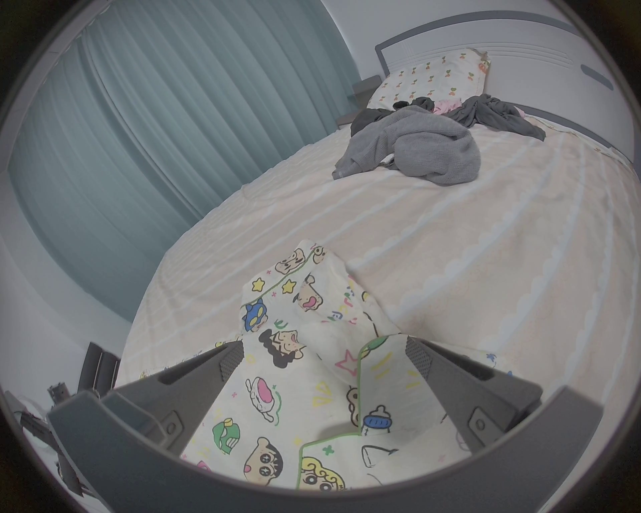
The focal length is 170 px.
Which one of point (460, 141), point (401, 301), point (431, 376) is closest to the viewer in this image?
point (431, 376)

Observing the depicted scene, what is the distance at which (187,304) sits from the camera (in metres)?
0.35

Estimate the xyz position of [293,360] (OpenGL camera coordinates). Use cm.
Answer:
(-2.4, -9.5, -14.4)

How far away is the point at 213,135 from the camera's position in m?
0.90

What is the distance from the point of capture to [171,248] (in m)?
0.96

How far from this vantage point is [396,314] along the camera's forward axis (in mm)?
151

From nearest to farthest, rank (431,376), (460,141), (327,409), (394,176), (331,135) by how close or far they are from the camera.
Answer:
(431,376), (327,409), (460,141), (394,176), (331,135)

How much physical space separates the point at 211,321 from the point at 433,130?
0.50 metres

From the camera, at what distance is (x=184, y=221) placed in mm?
1109

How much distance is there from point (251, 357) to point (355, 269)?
0.526 ft

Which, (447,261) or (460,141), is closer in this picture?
(447,261)

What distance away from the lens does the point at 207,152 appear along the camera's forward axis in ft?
3.10

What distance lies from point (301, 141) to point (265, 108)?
0.36 metres

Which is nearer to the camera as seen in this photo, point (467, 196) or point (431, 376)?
point (431, 376)

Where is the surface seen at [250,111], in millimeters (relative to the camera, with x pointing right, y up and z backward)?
(-472, 989, -911)

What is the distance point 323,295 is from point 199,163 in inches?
52.83

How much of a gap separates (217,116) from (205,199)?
59.8 centimetres

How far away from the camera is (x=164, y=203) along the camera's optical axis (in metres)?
0.98

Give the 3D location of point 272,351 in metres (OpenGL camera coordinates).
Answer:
(-0.049, -0.097, -0.160)

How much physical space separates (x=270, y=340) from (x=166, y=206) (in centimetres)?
145.7

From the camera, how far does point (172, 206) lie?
3.341ft

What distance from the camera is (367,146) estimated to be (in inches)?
13.27

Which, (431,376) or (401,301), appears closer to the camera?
(431,376)
